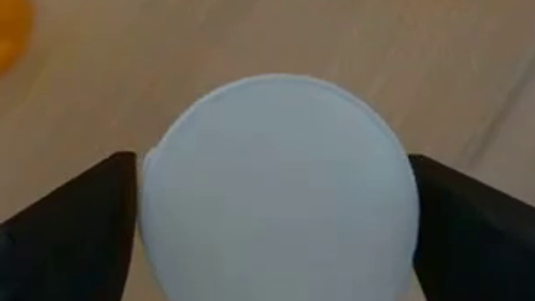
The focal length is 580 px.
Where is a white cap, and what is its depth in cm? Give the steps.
Pixel: (280, 219)
Endpoints: (141, 216), (418, 216)
Size in pixels = 418 - 141 = 277 px
True size ≈ 4.3 cm
Depth = focal length · true size / size in pixels = 580 · 4.3 / 277 = 9.0 cm
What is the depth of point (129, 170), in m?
0.100
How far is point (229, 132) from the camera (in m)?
0.090
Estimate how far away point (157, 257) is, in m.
0.088
